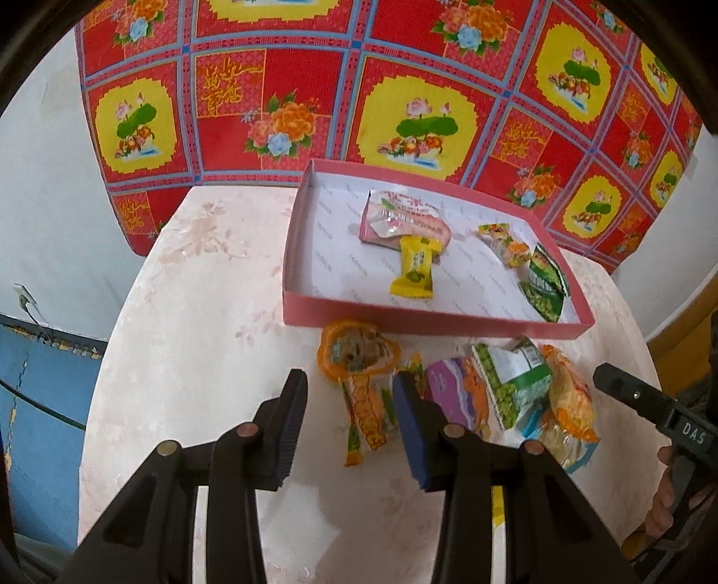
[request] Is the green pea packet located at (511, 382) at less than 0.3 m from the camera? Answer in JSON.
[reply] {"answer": true}
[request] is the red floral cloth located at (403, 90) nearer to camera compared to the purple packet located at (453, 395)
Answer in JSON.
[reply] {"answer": false}
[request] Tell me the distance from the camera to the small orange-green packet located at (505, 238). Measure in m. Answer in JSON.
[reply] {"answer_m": 0.241}
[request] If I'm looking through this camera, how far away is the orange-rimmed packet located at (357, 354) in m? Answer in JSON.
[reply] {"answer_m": 0.150}
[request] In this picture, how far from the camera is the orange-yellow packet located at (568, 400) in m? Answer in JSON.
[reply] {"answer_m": 0.120}
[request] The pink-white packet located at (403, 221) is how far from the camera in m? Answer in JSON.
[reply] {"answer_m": 0.199}
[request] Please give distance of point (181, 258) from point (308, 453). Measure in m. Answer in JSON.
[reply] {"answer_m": 0.166}
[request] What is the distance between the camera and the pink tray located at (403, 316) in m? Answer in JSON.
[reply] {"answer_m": 0.158}
